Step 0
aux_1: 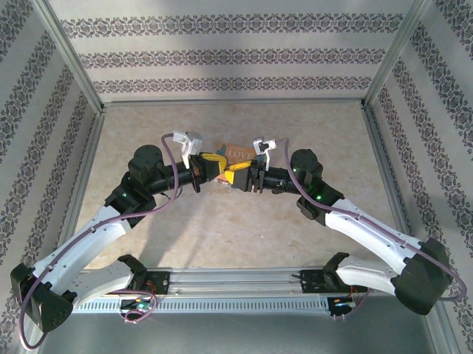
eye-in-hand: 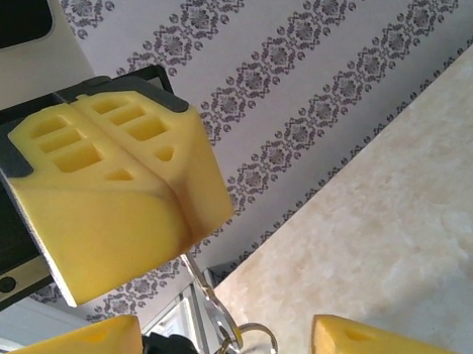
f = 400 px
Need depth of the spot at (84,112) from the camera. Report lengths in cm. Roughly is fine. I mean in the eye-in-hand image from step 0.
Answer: around 11 cm
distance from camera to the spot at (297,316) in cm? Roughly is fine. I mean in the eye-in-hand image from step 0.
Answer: around 52 cm
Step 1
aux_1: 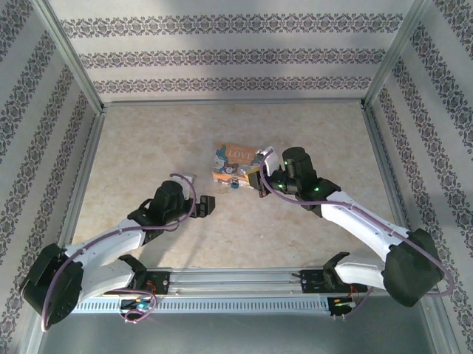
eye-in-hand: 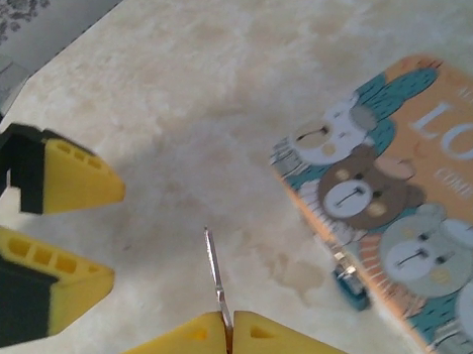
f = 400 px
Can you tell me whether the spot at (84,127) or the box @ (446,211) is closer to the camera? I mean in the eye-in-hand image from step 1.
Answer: the box @ (446,211)
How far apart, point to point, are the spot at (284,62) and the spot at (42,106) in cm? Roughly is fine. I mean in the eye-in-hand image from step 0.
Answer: around 61 cm
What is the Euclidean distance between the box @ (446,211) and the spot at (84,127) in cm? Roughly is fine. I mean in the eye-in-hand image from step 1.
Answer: around 40 cm
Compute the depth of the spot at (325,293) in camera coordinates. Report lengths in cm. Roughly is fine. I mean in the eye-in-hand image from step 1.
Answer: around 28 cm
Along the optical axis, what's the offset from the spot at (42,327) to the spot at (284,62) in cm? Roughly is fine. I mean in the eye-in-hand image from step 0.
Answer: around 29 cm
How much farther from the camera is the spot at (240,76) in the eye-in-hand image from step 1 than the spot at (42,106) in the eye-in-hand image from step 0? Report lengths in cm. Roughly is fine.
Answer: 30 cm
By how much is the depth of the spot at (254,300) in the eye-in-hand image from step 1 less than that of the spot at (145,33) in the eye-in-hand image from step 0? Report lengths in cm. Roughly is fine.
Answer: 34 cm
